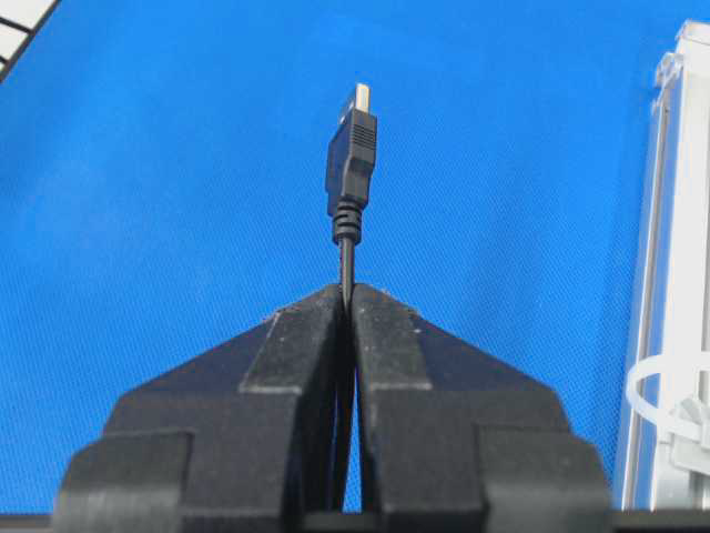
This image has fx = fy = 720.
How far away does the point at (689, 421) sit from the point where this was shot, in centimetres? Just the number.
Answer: 20.0
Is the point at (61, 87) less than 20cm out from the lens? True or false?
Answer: False.
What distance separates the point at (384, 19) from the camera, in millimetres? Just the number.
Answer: 311
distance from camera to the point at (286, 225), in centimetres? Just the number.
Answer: 26.0
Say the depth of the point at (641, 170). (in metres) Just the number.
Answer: 0.281
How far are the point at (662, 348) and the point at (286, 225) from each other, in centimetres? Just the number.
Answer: 13.1
